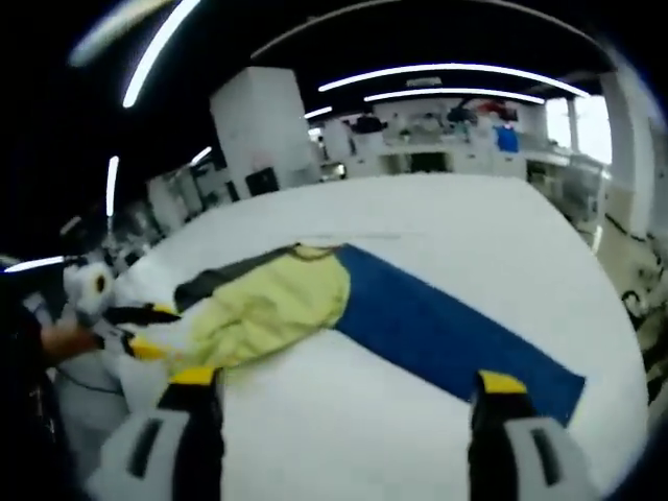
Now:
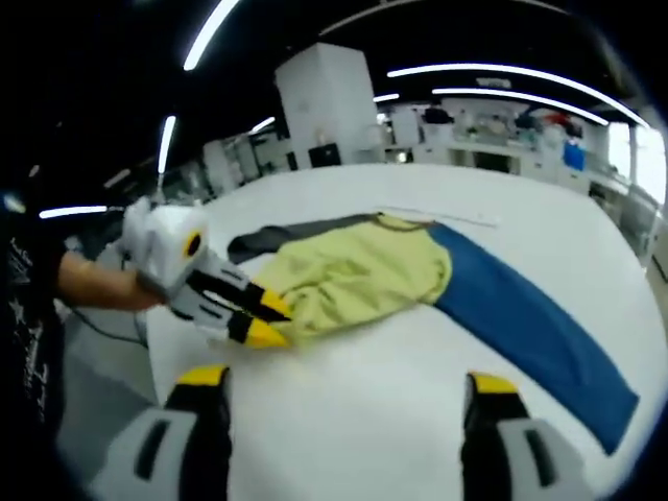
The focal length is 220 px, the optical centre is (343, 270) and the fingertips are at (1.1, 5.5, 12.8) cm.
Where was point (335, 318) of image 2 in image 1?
[251, 350]
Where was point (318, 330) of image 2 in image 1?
[238, 361]
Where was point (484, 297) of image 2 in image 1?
[382, 314]
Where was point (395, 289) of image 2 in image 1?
[296, 319]
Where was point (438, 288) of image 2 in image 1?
[337, 312]
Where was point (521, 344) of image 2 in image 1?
[418, 354]
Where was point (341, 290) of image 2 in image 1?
[255, 325]
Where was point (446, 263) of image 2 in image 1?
[345, 287]
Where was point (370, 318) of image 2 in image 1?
[277, 347]
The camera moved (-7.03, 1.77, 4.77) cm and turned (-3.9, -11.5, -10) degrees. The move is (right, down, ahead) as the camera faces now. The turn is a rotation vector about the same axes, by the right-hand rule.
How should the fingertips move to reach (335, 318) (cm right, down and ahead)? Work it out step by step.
Match in image 1: (251, 350)
Lens distortion: too large to triangulate
Estimated depth: about 22.7 cm
Right of the camera = (x - centre x) * depth / focal length = (335 - 343) * 22.7 / 220 = -0.8 cm
Down from the camera = (y - centre y) * depth / focal length = (318 - 270) * 22.7 / 220 = 5.0 cm
Offset = (right, down, depth) - fingertips = (-0.8, 5.0, 22.7) - (1.1, 5.5, 12.8) = (-1.9, -0.5, 9.9) cm
Between the fingers? no
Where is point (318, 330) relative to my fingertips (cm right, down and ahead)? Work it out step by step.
Match in image 1: (238, 361)
Lens distortion: too large to triangulate
Estimated depth: about 22.4 cm
Right of the camera: about -2.6 cm
Down from the camera: about 6.3 cm
Offset = (right, down, depth) - fingertips = (-2.6, 6.3, 22.4) - (1.1, 5.5, 12.8) = (-3.7, 0.8, 9.6) cm
Between the fingers? no
